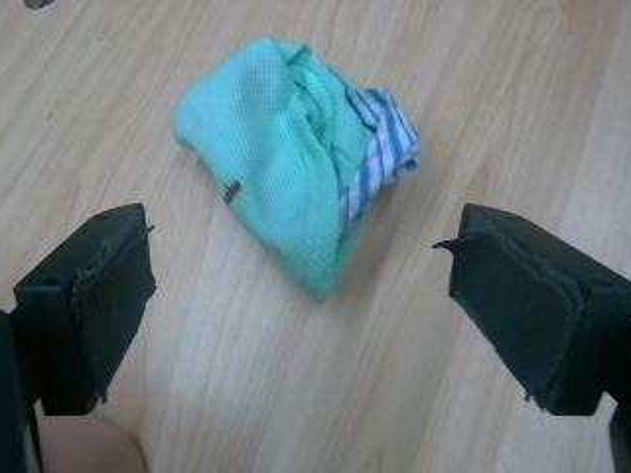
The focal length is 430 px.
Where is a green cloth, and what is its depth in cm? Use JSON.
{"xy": [269, 123], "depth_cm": 21.3}
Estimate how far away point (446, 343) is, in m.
0.191
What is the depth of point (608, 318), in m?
0.067
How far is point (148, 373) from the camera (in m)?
0.225
